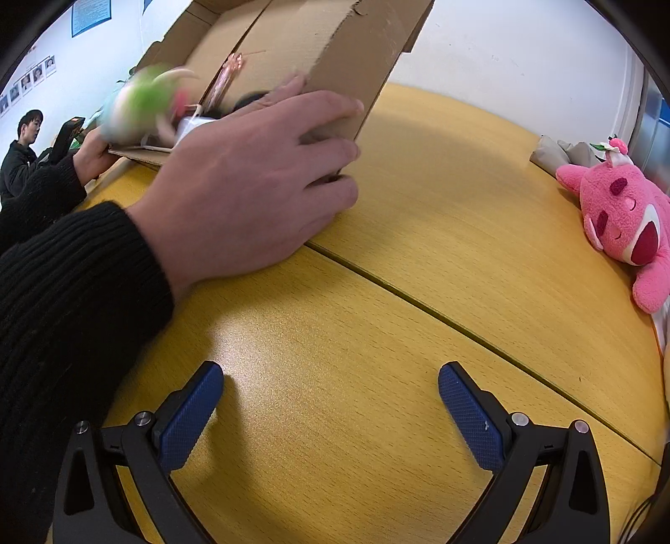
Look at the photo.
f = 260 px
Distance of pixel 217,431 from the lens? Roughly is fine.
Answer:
10 cm.
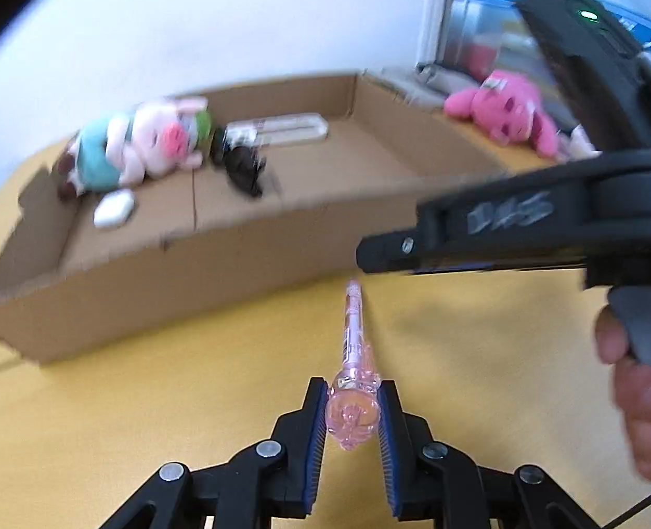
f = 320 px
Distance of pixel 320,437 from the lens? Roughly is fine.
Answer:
8 cm.
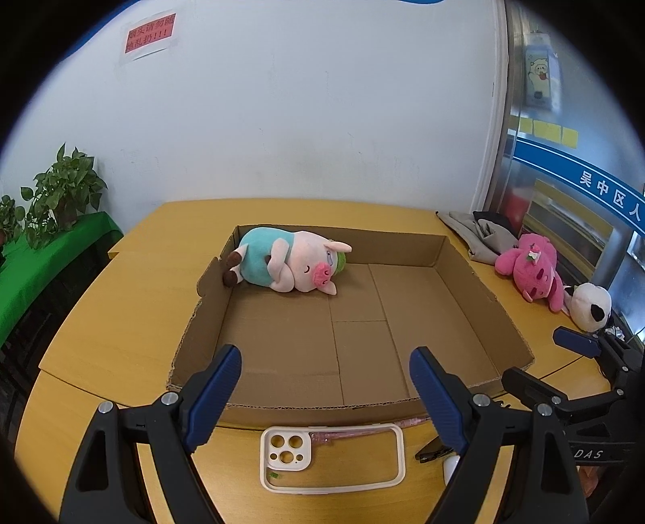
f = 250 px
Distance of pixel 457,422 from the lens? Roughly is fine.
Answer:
6 cm.
